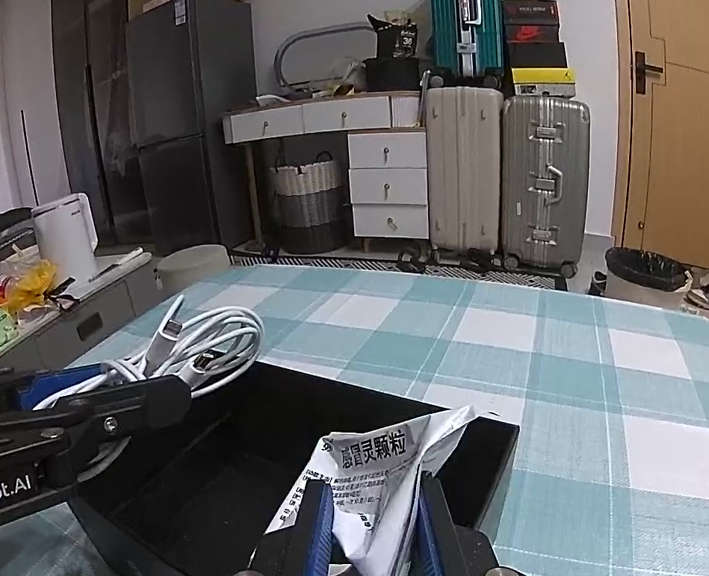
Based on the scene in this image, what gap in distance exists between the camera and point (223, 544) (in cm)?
20.1

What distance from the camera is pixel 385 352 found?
38.8cm

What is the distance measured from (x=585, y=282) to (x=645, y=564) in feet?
5.720

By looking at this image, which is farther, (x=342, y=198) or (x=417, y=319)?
(x=342, y=198)

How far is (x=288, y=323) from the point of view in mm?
458

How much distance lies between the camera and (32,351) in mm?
779

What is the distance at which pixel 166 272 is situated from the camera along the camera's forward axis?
5.169ft

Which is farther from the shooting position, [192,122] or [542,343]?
[192,122]

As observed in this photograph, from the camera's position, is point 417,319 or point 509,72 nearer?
point 417,319

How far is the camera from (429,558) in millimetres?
76

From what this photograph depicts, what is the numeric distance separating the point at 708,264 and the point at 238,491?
2.545 m

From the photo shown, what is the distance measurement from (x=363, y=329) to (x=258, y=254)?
1.918m

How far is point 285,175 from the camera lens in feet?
6.846

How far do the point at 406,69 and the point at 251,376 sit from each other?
6.192ft

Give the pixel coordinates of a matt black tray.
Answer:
(365, 418)

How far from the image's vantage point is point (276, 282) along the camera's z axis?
57.4cm

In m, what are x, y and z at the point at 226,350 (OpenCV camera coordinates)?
(-0.057, 0.027, 0.197)

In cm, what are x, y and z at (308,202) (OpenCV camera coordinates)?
(-21.4, -40.5, 211.7)
